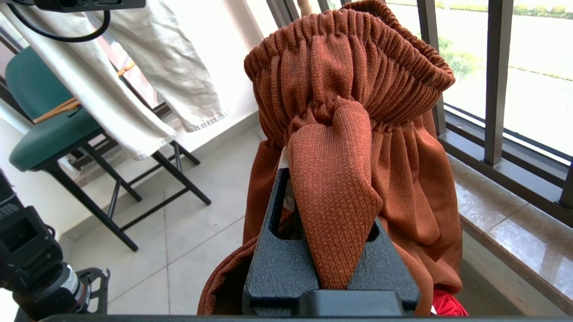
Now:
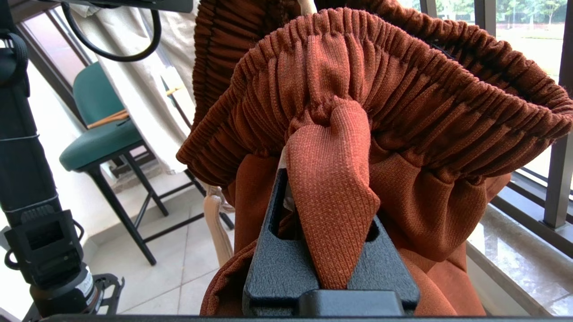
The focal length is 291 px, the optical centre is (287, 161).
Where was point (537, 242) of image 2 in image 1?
[480, 178]
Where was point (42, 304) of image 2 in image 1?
[29, 307]
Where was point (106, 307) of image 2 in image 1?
[96, 298]
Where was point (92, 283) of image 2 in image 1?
[77, 279]
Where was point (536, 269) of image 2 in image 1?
[479, 201]
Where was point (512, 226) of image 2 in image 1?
[460, 167]
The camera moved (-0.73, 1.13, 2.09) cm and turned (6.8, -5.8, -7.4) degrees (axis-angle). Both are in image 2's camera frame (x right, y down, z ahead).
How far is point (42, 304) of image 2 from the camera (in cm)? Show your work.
Same point in image 1: (29, 307)
Lens distortion: small
Corrected for the turn = (29, 307) rotated by (-6.8, 5.8, 7.4) degrees = (47, 305)
Disparity in x = 47 - 42 = 5 px, too small to triangulate
Depth ~ 47.5 cm
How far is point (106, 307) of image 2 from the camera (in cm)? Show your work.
Same point in image 1: (96, 298)
Lens distortion: small
Corrected for the turn = (96, 298) rotated by (-6.8, 5.8, 7.4) degrees = (108, 308)
Disparity in x = 108 - 106 = 2 px, too small to triangulate
Depth ~ 56.8 cm
